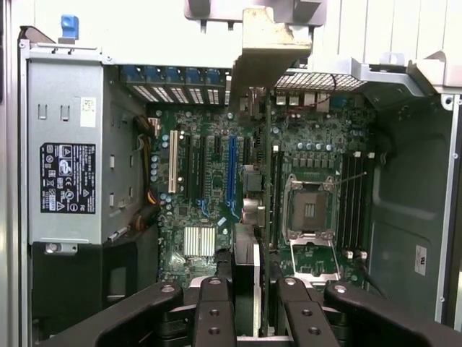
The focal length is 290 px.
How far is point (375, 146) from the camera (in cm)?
40.7
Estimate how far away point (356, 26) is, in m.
0.421
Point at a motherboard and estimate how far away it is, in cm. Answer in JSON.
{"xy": [209, 159], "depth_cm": 40.5}
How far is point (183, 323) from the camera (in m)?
0.097
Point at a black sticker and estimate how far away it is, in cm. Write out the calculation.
Position in the image: (68, 164)
Edges: (67, 143), (67, 212)
Size in the image = 212 - 143 = 69 px
Physical size ≈ 6.4 cm
Depth = focal length · physical size / size in the image = 290 · 6.4 / 69 = 26.9 cm
